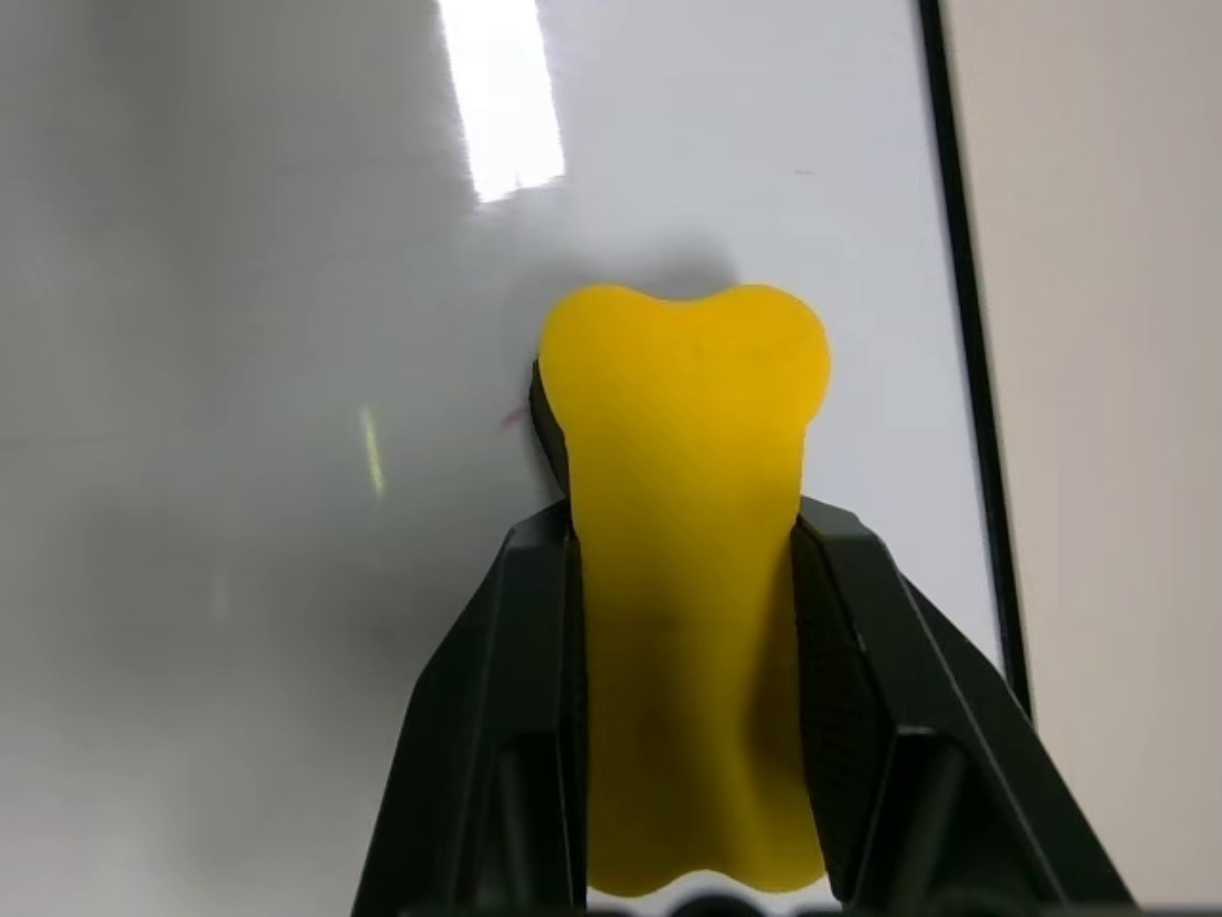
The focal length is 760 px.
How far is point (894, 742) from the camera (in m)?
0.06
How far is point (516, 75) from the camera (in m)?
0.10
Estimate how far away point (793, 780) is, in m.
0.08
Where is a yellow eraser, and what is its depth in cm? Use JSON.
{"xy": [684, 402], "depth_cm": 8.3}
